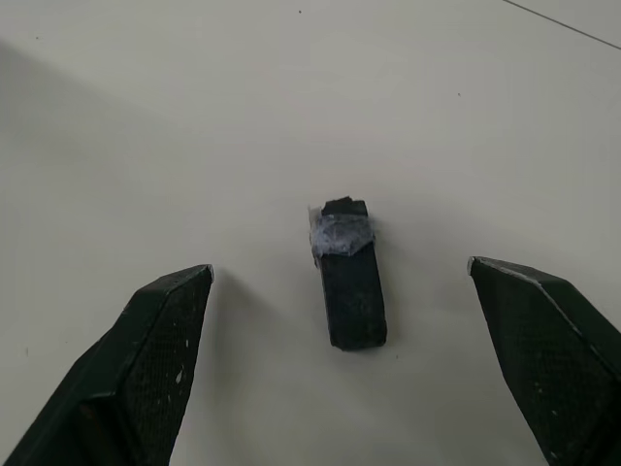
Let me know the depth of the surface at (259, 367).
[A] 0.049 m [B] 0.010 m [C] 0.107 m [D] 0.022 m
[C]
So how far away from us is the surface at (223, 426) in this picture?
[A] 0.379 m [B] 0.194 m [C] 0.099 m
[C]
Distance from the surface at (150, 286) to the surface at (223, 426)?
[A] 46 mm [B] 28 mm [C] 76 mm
[A]
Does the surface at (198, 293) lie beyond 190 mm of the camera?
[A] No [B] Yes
[A]
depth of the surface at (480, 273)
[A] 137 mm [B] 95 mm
[B]
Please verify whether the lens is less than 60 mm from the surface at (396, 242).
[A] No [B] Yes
[A]
